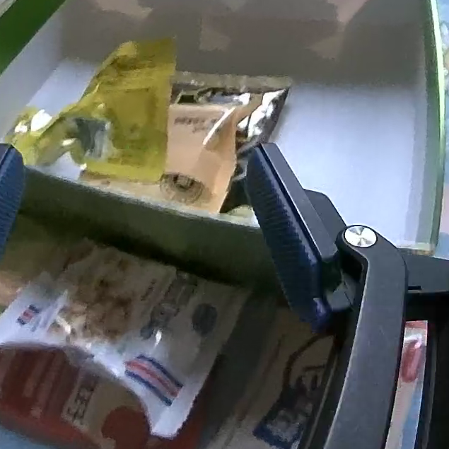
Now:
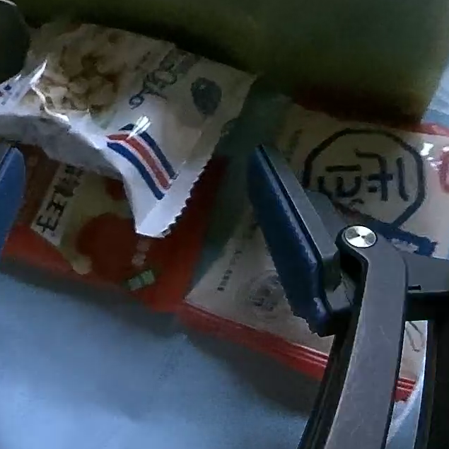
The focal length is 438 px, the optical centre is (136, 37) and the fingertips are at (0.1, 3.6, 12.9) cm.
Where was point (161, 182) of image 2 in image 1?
[170, 393]
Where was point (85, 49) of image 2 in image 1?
[98, 274]
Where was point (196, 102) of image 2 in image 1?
[196, 327]
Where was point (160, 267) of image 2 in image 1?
out of view
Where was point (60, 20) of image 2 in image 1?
[72, 237]
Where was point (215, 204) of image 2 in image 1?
[213, 394]
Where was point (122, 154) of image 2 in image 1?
[137, 381]
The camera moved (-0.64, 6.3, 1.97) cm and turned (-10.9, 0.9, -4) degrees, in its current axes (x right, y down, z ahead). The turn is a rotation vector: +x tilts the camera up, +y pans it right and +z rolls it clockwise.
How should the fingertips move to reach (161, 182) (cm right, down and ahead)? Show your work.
In image 1: (170, 393)
Lens distortion: too large to triangulate
Estimated depth: about 11.8 cm
Right of the camera = (x - centre x) * depth / focal length = (161 - 136) * 11.8 / 438 = 0.7 cm
Down from the camera = (y - centre y) * depth / focal length = (182 - 37) * 11.8 / 438 = 3.9 cm
Offset = (right, down, depth) - fingertips = (0.7, 3.9, 11.8) - (0.1, 3.6, 12.9) = (0.6, 0.3, -1.1) cm
Between the fingers? yes
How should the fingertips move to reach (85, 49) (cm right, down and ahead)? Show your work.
In image 1: (98, 274)
Lens distortion: too large to triangulate
Estimated depth: about 16.1 cm
Right of the camera = (x - centre x) * depth / focal length = (85 - 136) * 16.1 / 438 = -1.9 cm
Down from the camera = (y - centre y) * depth / focal length = (49 - 37) * 16.1 / 438 = 0.4 cm
Offset = (right, down, depth) - fingertips = (-1.9, 0.4, 16.1) - (0.1, 3.6, 12.9) = (-2.0, -3.2, 3.2) cm
Between the fingers? no
